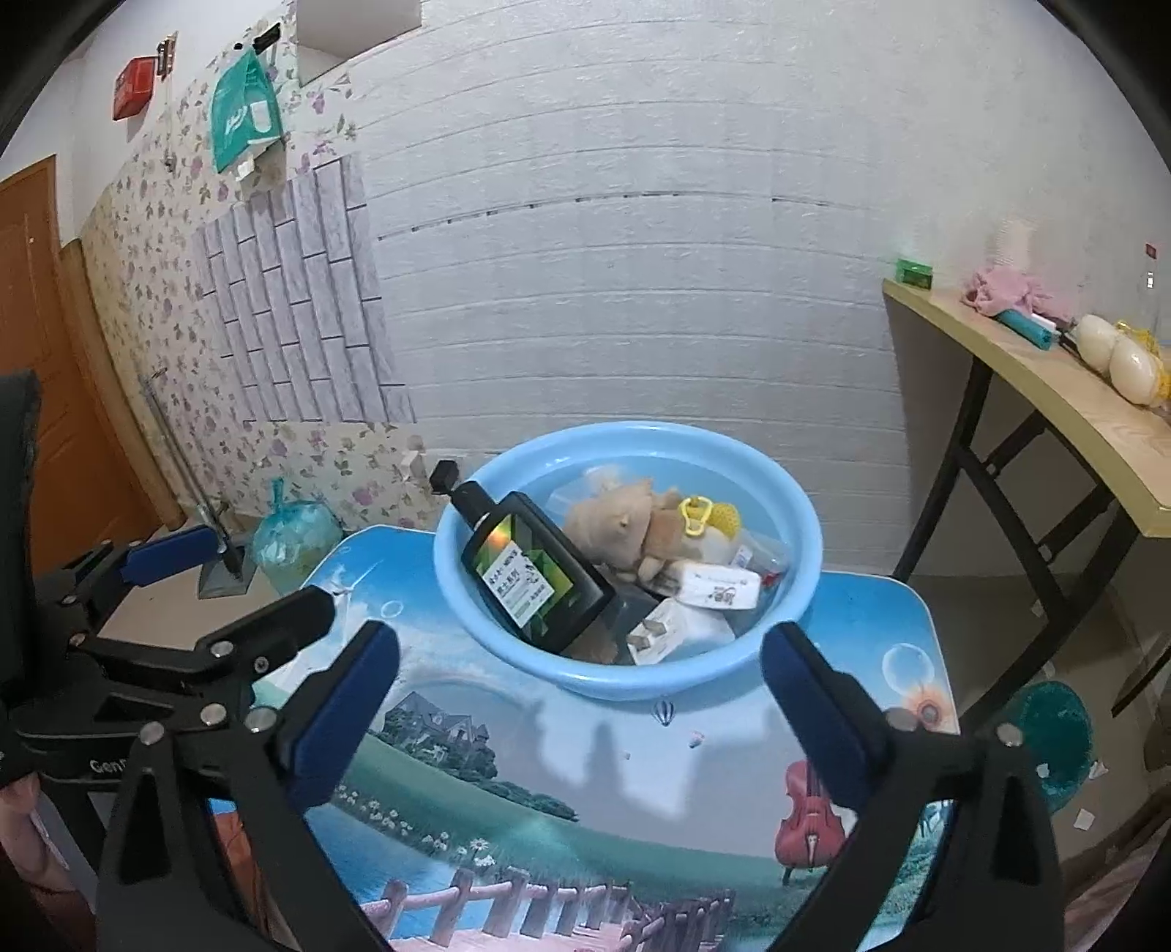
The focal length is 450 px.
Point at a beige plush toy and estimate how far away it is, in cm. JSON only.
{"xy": [628, 530], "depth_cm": 22.2}
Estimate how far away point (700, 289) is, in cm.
63.8
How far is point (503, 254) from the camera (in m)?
0.666
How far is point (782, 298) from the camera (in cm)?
61.1
